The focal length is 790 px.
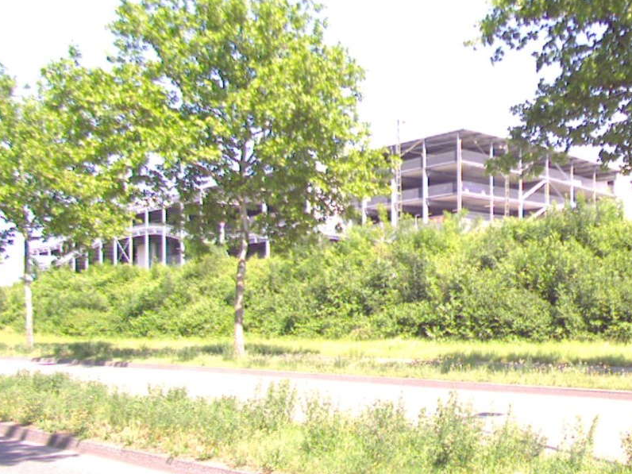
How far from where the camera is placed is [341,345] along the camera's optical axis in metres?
35.6

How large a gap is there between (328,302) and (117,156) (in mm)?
16538

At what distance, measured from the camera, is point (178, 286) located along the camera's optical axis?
57259 mm

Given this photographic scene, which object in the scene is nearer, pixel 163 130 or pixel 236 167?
pixel 163 130

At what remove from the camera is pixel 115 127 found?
25.6 metres

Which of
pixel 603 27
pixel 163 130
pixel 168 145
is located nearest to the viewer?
pixel 603 27

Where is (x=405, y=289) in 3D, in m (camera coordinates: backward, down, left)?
(-38.62, 2.50, -4.42)

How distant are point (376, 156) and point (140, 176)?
8.79 m

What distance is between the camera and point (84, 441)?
935 centimetres

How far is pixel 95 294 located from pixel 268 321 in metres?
28.7

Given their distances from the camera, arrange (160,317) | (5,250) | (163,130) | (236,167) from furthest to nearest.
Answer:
(160,317) > (5,250) > (236,167) > (163,130)

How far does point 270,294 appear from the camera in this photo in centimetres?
4779

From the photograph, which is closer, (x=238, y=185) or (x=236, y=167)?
(x=238, y=185)

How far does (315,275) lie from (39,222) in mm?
15384

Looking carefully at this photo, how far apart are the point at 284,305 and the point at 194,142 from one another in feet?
72.1

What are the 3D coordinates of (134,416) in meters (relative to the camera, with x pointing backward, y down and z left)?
(-9.72, 2.07, 2.08)

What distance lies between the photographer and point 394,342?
33.4 metres

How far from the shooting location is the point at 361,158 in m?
24.2

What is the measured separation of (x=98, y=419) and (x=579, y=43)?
923 cm

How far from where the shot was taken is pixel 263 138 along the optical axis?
24.2 metres

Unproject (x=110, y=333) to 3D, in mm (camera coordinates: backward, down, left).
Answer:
(-55770, 6395, 13288)

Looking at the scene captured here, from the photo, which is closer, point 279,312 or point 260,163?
point 260,163

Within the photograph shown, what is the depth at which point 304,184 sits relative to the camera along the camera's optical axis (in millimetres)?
24425
